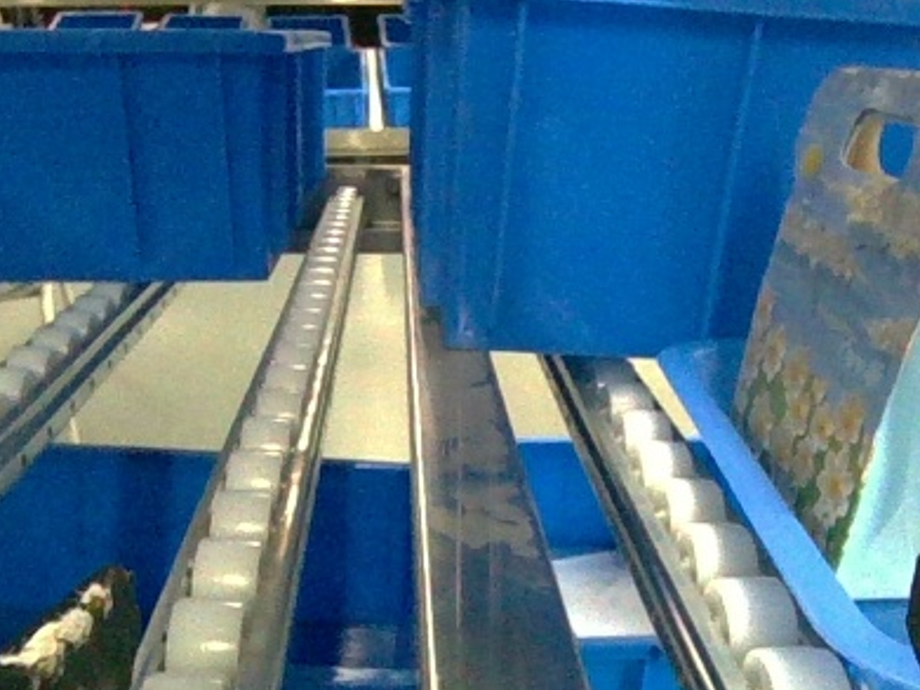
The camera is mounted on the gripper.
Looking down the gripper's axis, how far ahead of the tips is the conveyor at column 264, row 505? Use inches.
8.7 inches
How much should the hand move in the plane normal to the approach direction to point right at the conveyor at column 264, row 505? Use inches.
3.3 inches to the left, 6.4 inches down
